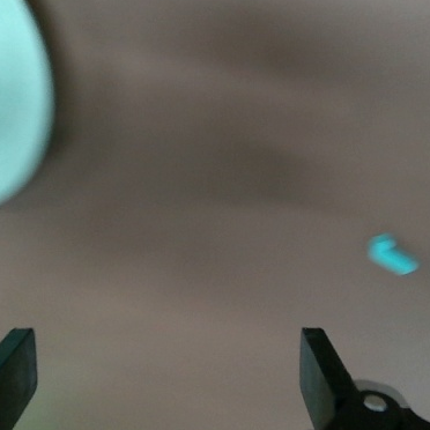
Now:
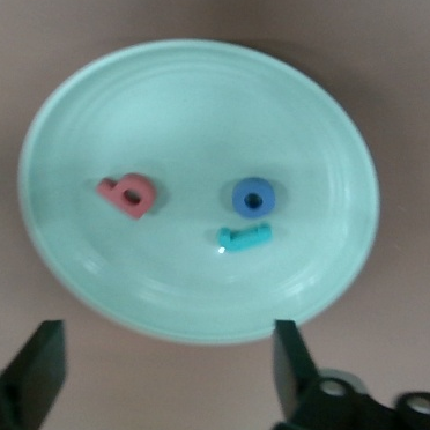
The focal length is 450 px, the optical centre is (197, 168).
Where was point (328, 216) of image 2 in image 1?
[22, 98]
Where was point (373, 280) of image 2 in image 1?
[80, 183]
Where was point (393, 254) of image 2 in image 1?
[96, 159]
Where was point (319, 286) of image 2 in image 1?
[8, 168]
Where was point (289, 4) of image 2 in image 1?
out of view
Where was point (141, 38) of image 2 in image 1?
out of view
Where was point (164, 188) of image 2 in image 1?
out of view
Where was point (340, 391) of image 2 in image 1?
on the gripper
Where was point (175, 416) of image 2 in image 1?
out of view
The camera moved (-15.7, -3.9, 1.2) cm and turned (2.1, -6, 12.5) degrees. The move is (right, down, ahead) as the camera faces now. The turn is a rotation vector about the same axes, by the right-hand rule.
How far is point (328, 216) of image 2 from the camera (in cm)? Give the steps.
Same point in image 1: (22, 98)
Lens distortion: small
Without the rotation = (22, 98) rotated by (-2.1, 6, -12.5) degrees = (66, 150)
Disparity in x = 66 − 328 = -262 px
Pixels from centre = 66 − 197 = -131 px
Depth = (focal length × move right − pixels from centre × move ahead) ÷ disparity = (450 × (-15.7) − (-131) × 1.2) ÷ (-262) = (-7065 − (-157.2)) ÷ (-262) = -6907.8 ÷ (-262) = 26.4 cm
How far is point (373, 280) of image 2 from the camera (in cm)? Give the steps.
Same point in image 1: (80, 183)
Lens distortion: small
Without the rotation = (80, 183) rotated by (-2.1, 6, -12.5) degrees = (136, 218)
Disparity in x = 136 − 373 = -237 px
Pixels from centre = 136 − 197 = -61 px
Depth = (focal length × move right − pixels from centre × move ahead) ÷ disparity = (450 × (-15.7) − (-61) × 1.2) ÷ (-237) = (-7065 − (-73.2)) ÷ (-237) = -6991.8 ÷ (-237) = 29.5 cm
